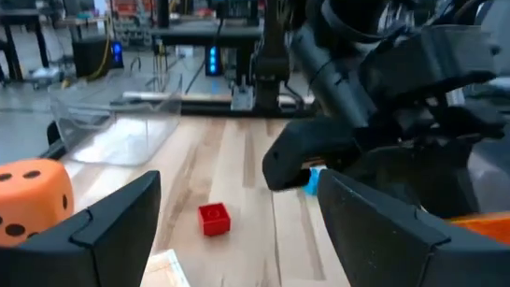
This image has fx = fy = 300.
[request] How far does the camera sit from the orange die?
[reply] Close to 0.293 m.
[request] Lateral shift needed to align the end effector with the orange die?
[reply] Approximately 0.204 m to the left.
